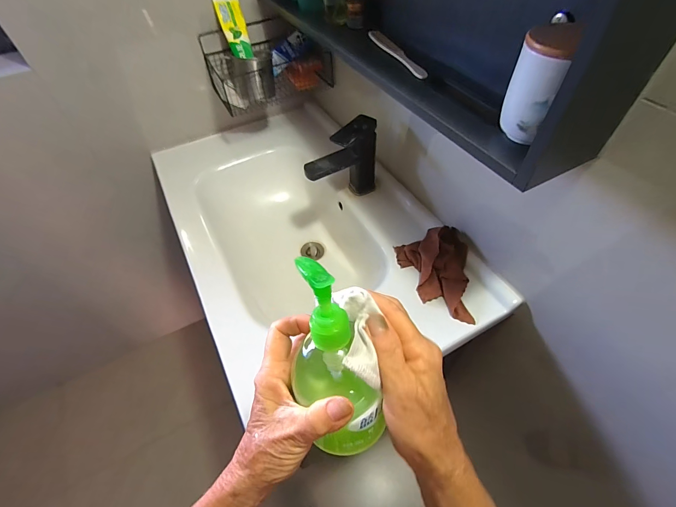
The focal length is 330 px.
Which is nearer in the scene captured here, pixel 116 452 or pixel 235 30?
pixel 235 30

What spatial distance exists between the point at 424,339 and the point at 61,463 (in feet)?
5.085

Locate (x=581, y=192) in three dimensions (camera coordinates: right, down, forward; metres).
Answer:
(0.299, -0.075, 0.408)

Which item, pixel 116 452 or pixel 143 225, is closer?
pixel 143 225

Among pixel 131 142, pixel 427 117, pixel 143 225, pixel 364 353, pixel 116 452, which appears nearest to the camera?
pixel 364 353

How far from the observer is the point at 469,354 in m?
1.492

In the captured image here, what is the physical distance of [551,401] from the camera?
114.7 cm

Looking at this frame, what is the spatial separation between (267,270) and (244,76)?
44.8 centimetres

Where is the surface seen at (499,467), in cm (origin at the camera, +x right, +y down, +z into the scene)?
(63.1, 83.8, 129.9)

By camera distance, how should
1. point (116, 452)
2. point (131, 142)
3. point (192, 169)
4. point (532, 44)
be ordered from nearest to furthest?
point (532, 44), point (192, 169), point (131, 142), point (116, 452)

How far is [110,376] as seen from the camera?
128.4cm

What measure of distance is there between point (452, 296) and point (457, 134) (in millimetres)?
285

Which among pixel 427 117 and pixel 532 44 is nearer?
pixel 532 44

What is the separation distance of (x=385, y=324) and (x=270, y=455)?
0.121 m

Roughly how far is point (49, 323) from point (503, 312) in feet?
4.694

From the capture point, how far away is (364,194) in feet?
2.449

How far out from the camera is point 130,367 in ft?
4.286

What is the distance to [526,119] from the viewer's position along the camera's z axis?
0.333 m

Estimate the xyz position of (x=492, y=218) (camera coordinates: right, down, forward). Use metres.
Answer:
(0.262, -0.059, 0.564)

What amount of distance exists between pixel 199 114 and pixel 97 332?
2.932 ft

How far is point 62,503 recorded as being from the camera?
112.9 centimetres

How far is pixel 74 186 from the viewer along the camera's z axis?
0.938 meters

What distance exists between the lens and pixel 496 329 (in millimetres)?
1395
